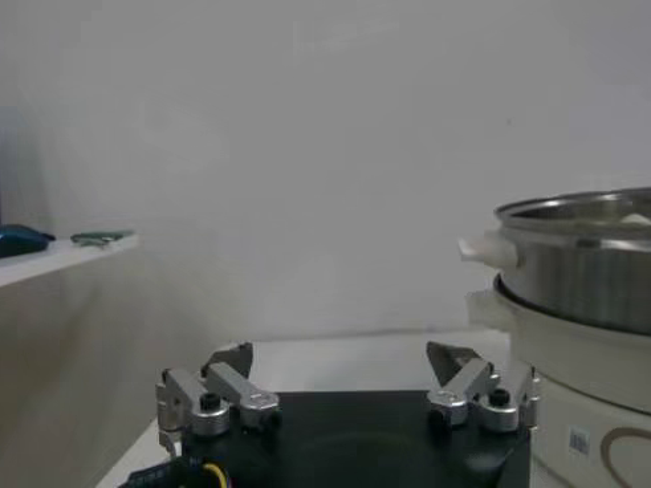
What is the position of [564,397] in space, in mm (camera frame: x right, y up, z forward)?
(187, -120, 341)

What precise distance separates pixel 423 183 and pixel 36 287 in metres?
0.744

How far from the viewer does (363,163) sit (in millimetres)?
700

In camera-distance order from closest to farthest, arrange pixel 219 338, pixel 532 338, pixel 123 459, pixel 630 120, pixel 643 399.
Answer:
1. pixel 643 399
2. pixel 532 338
3. pixel 123 459
4. pixel 630 120
5. pixel 219 338

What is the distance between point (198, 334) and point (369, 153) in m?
0.442

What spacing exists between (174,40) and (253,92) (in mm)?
161

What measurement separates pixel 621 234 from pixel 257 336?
601mm

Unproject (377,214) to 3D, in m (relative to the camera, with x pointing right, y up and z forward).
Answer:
(0.083, 0.048, 0.709)

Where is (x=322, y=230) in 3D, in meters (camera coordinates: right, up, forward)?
(-0.005, 0.023, 0.727)

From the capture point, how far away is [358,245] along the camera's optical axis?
722 millimetres

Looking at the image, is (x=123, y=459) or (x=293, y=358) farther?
(x=293, y=358)

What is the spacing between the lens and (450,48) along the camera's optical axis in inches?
25.77

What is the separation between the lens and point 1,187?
80.1 cm

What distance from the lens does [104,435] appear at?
2.788 feet

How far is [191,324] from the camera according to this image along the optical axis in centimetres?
78.7

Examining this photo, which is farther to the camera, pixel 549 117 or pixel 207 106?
pixel 207 106

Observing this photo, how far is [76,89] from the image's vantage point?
751 mm

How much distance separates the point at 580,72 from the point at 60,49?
0.841 meters

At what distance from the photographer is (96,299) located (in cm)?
80.7

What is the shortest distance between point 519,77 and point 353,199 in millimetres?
304

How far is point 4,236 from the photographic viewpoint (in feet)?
1.713

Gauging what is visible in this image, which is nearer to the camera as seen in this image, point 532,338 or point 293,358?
point 532,338

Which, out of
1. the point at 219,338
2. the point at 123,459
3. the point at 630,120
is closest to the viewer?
the point at 123,459
